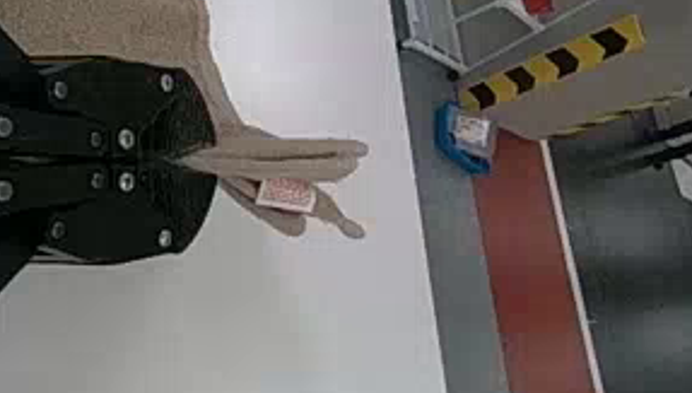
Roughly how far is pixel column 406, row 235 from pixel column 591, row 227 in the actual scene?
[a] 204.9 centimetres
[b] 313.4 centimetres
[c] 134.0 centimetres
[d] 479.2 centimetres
b
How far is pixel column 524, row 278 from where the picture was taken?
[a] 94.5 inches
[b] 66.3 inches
a
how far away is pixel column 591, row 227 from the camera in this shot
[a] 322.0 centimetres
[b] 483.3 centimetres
a
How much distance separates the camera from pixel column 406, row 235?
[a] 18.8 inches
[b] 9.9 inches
a
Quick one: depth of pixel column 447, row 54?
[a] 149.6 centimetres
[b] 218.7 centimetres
b
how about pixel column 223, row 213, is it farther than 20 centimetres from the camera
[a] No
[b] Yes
b
